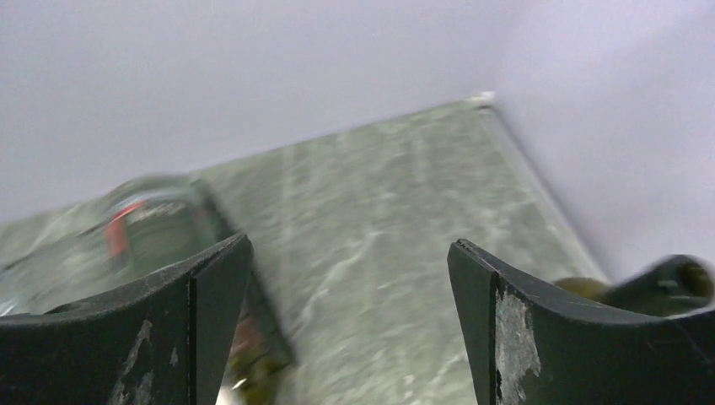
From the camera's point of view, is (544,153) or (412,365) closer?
(412,365)

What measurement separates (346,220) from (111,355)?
1.525 feet

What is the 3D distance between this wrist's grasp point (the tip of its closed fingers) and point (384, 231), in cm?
37.9

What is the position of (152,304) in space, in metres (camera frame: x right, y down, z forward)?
(-0.048, 0.024, 0.083)

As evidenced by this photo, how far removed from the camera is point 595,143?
0.484 metres

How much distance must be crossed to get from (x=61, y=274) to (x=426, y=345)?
39.3cm

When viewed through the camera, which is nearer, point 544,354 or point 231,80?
point 544,354

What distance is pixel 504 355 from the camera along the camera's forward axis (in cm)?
9.1

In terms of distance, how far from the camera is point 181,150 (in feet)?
1.778

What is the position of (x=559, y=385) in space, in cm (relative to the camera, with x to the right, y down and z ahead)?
(3.6, 3.3, 6.6)

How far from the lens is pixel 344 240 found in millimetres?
518

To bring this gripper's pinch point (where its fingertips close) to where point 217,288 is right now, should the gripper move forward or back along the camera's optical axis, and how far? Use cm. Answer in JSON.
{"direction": "back", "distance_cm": 3.2}

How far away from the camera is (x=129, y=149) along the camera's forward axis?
508 mm

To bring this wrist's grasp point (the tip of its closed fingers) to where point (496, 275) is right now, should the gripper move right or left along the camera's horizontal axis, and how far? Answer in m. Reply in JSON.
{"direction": "right", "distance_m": 0.042}

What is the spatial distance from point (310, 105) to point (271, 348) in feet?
1.135

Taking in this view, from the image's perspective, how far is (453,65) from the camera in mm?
585

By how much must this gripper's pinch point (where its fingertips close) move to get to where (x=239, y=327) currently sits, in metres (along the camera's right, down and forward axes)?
(-0.123, 0.113, 0.228)

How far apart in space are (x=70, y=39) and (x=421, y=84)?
0.455 metres

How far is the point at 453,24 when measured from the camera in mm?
519

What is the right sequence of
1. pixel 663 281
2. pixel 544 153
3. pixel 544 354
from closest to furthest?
pixel 544 354 < pixel 663 281 < pixel 544 153

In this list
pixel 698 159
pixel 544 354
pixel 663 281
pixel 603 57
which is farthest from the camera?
pixel 603 57

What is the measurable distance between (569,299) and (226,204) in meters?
0.529

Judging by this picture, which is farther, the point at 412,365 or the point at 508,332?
the point at 412,365

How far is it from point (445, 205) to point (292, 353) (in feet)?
0.964

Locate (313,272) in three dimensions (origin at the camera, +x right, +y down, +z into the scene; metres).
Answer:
(-0.069, 0.097, 0.495)

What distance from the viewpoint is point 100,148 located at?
19.40 inches

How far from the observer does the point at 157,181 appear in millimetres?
338
